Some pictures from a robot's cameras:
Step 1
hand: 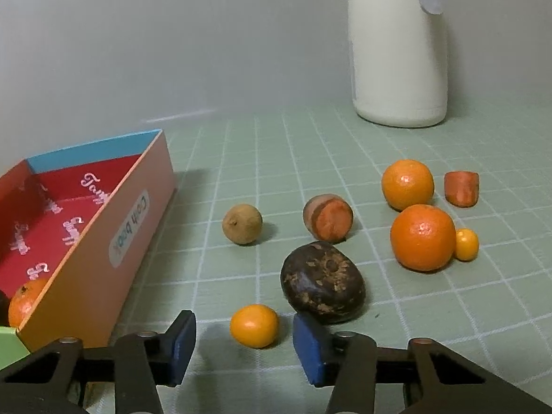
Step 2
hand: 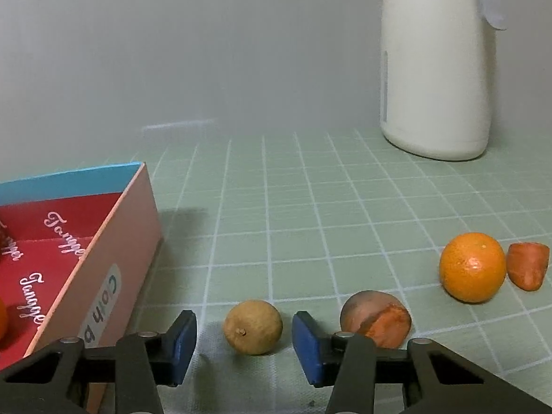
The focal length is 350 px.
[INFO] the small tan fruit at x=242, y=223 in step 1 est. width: 2.7 cm
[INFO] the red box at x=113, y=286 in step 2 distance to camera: 16.8 cm
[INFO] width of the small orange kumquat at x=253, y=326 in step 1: 2.3 cm
